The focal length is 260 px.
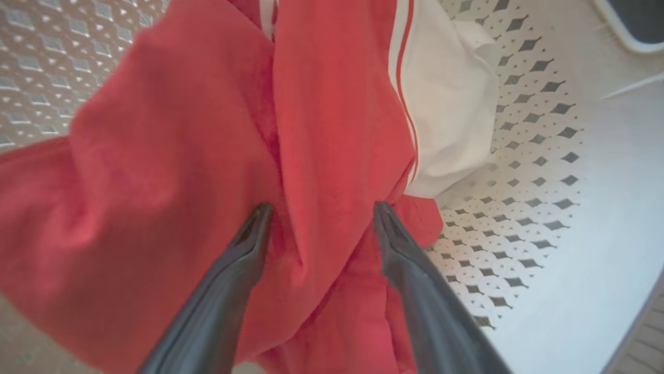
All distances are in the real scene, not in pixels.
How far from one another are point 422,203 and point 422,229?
0.055 ft

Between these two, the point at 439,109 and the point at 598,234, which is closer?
the point at 598,234

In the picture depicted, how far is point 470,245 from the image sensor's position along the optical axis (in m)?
0.150

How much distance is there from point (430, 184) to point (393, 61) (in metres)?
0.081

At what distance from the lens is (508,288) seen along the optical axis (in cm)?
11.7

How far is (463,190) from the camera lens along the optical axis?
0.570ft

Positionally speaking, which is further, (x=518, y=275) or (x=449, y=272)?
(x=449, y=272)

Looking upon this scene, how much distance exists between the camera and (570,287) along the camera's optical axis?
98mm

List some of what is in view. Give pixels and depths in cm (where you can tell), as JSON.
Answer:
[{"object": "clothing", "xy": [197, 135]}, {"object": "basket", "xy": [544, 172], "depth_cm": 13.3}]

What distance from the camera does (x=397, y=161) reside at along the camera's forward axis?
118 millimetres

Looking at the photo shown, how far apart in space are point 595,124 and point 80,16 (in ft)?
0.718

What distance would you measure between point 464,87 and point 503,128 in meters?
0.038

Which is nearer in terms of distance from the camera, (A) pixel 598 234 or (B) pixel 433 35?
(A) pixel 598 234

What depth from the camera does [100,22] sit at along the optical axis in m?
0.094

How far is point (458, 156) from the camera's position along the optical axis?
0.157 meters

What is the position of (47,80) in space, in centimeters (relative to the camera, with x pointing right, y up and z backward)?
(-11.1, 3.9, -9.4)

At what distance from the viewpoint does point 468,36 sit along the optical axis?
0.419 ft

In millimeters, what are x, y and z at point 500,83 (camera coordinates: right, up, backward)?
(95, 53, -138)
